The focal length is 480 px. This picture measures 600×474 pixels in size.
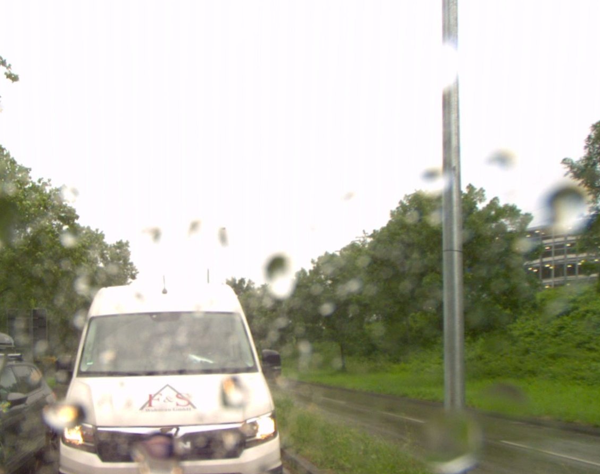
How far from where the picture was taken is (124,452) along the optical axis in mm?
3297

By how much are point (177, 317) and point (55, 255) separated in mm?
19927

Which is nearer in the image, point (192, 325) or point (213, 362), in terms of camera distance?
point (192, 325)

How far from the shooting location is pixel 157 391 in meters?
3.99

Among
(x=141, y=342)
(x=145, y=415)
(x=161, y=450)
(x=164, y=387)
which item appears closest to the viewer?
(x=161, y=450)

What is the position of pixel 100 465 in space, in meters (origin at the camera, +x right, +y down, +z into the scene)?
(-1.53, 1.71, 3.25)

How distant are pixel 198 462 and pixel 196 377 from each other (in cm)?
126

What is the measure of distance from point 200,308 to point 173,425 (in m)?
1.98

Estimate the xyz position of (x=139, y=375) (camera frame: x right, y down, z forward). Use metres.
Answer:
(-1.59, 1.31, 4.45)

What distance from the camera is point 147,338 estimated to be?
5680mm

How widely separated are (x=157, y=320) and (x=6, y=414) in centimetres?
198

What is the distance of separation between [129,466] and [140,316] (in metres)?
2.11

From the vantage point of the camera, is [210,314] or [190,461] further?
[210,314]

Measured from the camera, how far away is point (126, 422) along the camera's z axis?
3.51 metres

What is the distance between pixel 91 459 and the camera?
3403 mm

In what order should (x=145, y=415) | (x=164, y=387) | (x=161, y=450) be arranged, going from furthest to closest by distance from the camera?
(x=164, y=387), (x=145, y=415), (x=161, y=450)

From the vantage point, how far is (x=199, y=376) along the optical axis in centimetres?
454

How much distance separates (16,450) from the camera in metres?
4.71

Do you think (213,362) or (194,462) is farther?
(213,362)

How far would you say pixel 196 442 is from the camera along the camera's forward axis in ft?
11.3

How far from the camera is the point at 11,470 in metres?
4.59

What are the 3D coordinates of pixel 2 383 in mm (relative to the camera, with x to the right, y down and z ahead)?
(-3751, 1721, 5228)

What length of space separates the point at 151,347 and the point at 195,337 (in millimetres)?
576
